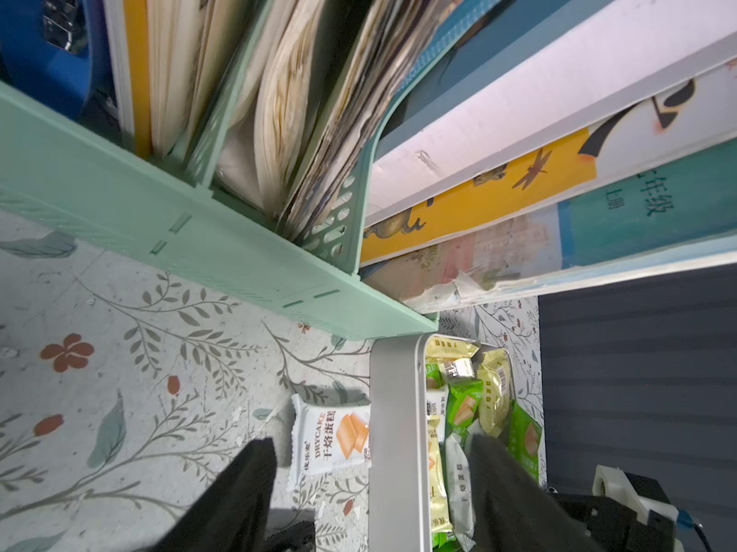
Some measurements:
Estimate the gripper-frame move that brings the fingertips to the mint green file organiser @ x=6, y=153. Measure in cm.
The hand-frame displacement from the fingertips to the mint green file organiser @ x=6, y=153 is 12.2 cm to the left, 7.6 cm up and 4.9 cm forward.
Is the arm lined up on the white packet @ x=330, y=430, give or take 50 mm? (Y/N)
N
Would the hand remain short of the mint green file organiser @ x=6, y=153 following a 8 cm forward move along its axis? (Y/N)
N
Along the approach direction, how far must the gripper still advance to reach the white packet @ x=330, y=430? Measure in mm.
Looking down the gripper's axis, the fingertips are behind the white packet @ x=330, y=430 by 90 mm.
